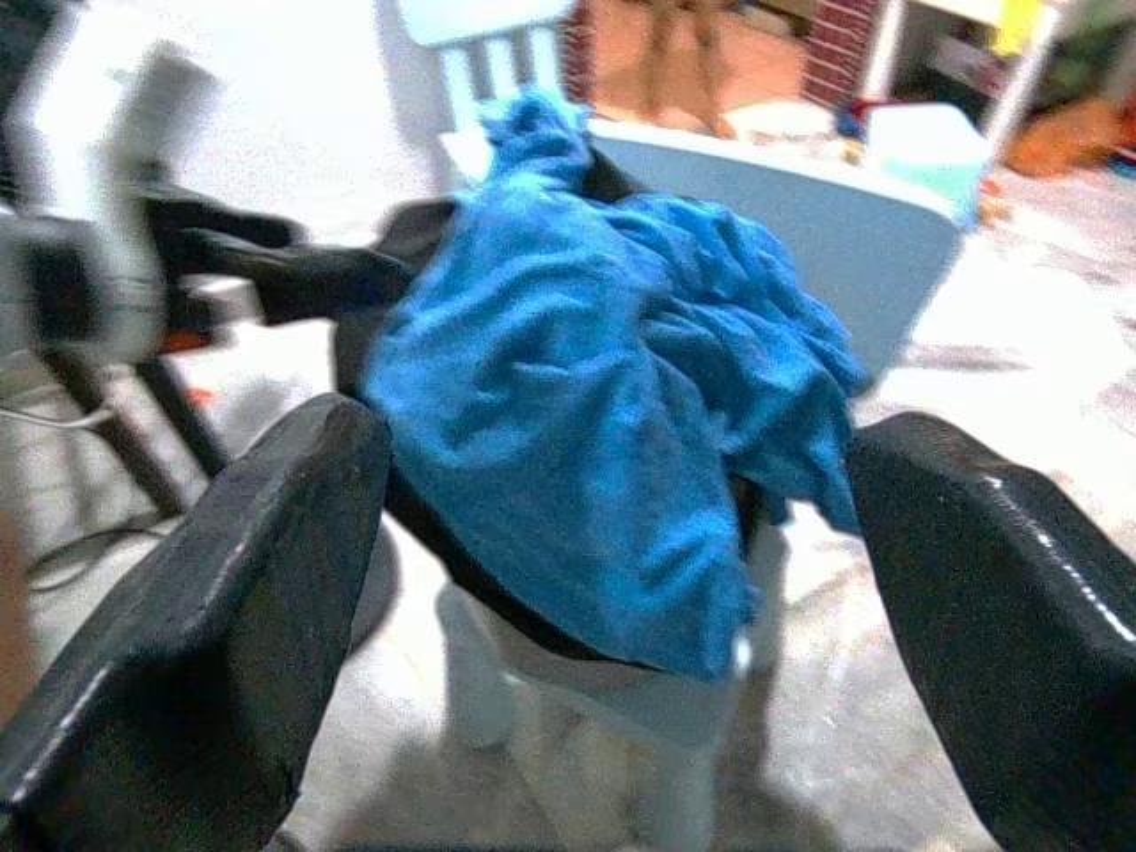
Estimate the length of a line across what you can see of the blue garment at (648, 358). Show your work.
True span ≈ 24.1 cm
Edge pixels: (502, 584), (738, 219)
Span in pixels = √((738 − 502)² + (584 − 219)²) = 435 px
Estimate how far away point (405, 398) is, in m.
0.367
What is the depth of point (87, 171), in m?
0.225
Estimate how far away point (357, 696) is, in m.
0.888
